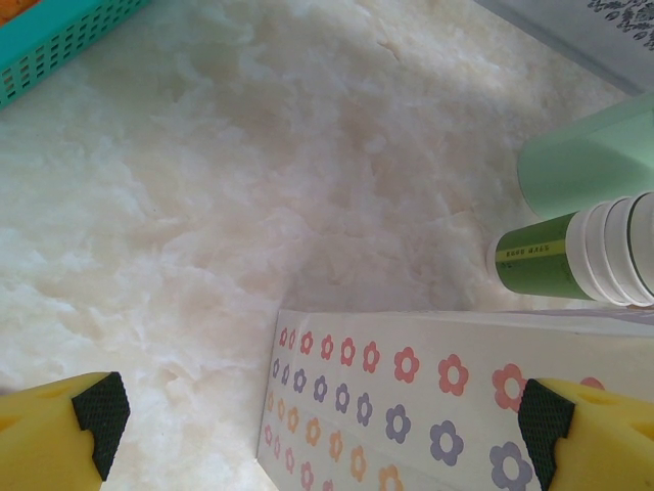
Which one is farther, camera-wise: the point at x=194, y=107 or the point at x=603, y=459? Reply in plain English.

Of the point at x=194, y=107 and the point at x=603, y=459, the one with the larger depth is the point at x=194, y=107.

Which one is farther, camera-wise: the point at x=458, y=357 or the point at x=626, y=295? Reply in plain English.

Of the point at x=458, y=357 and the point at x=626, y=295, the one with the larger depth is the point at x=626, y=295.

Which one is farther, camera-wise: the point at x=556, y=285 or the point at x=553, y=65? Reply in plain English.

Of the point at x=556, y=285 and the point at x=553, y=65, the one with the larger depth is the point at x=553, y=65.

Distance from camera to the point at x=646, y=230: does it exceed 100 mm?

Yep

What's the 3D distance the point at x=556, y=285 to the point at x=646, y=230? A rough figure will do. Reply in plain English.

The point at x=556, y=285 and the point at x=646, y=230 sit about 89 mm from each other.

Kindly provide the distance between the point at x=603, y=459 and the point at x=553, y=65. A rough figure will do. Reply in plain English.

distance from the point at x=603, y=459 to the point at x=553, y=65 is roughly 572 mm

